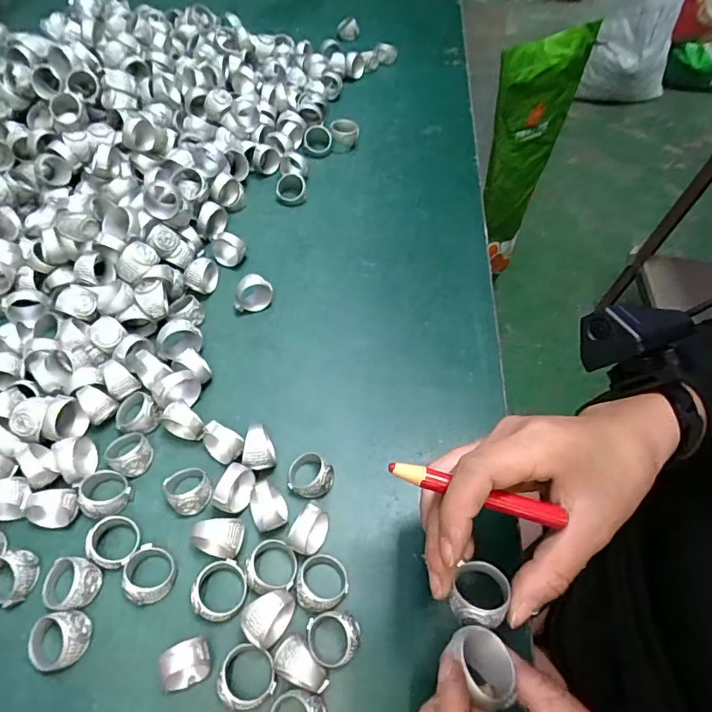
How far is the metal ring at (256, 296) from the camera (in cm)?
35.0
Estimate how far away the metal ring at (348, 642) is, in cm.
24.3
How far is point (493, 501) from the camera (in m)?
0.201
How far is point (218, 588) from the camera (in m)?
0.245
